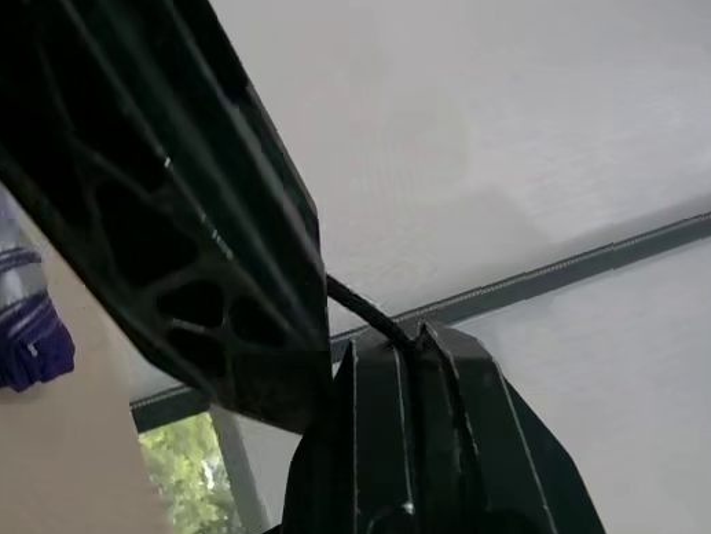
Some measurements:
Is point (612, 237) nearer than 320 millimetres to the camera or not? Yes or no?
No

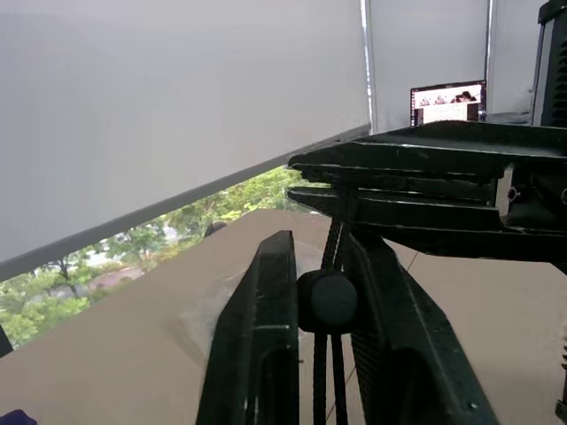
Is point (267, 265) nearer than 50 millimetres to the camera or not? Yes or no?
No

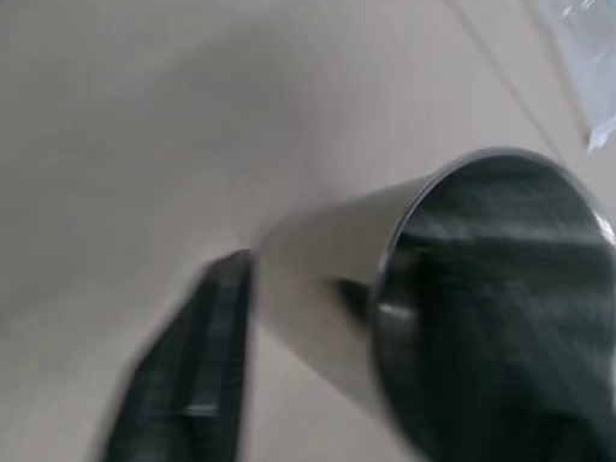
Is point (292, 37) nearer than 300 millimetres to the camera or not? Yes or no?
Yes

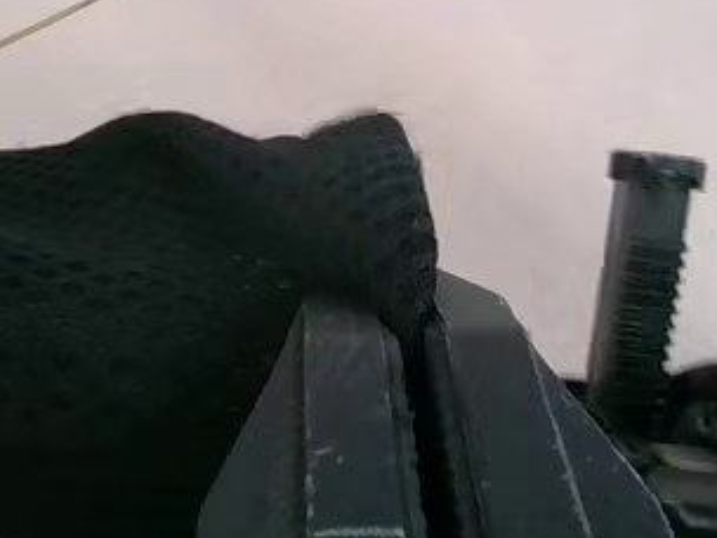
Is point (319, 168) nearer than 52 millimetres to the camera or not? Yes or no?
No

